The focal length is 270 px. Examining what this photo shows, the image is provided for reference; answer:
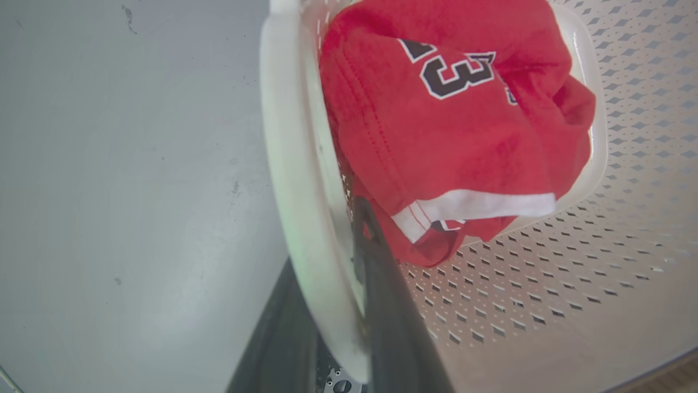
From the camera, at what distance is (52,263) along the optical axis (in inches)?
8.18
